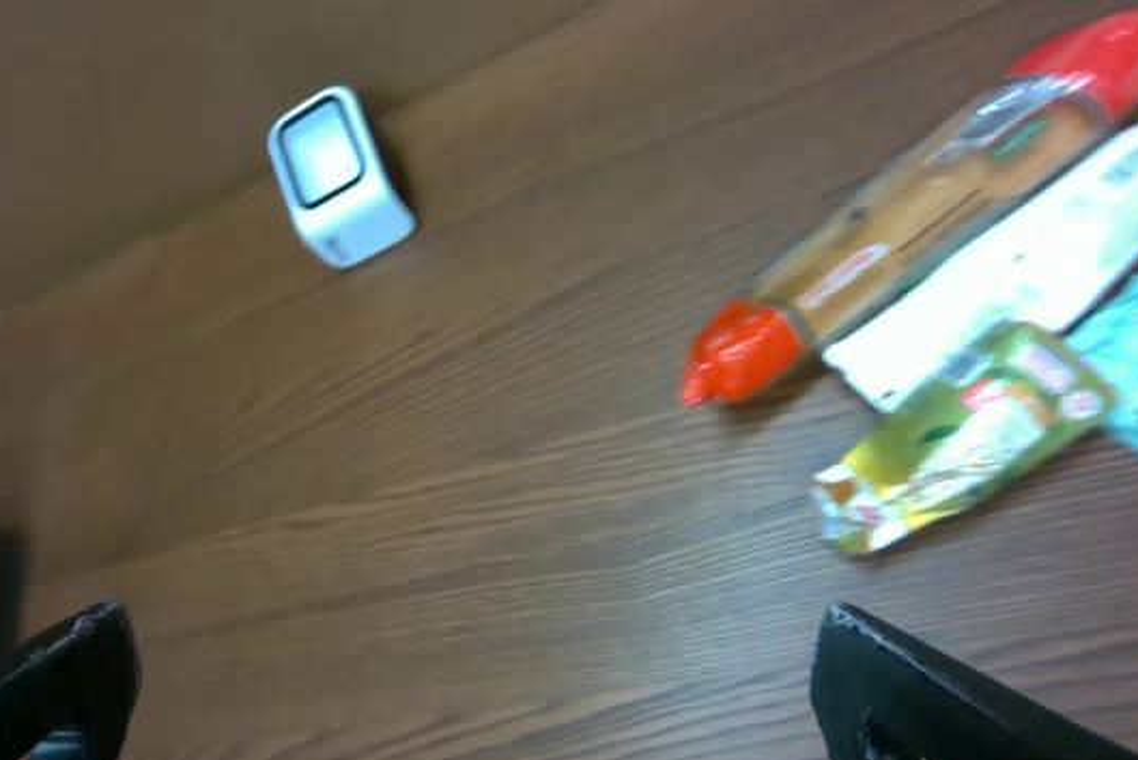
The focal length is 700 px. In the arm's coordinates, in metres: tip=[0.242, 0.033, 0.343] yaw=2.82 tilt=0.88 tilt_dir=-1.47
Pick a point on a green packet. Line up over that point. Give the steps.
Green packet: pixel (1016, 397)
Spot straight below the gripper: (748, 641)
Error right in the image ≈ 0.135 m
Error up in the image ≈ 0.106 m
Image right, in the arm's axes = (cos(yaw), sin(yaw)) = (cos(2.82), sin(2.82)) = (-0.949, 0.316)
Image up, in the arm's axes = (-sin(yaw), cos(yaw)) = (-0.316, -0.949)
Move = error right · image right + error up · image up = 0.135 · (-0.949, 0.316) + 0.106 · (-0.316, -0.949) = (-0.162, -0.058) m
New position = tip + move = (0.242, 0.033) + (-0.162, -0.058) = (0.080, -0.025) m
Distance to move = √((-0.162)² + (-0.058)²) = 0.172 m
Lined up before moving (within 0.02 m)? 0.172 ≥ 0.02, so no
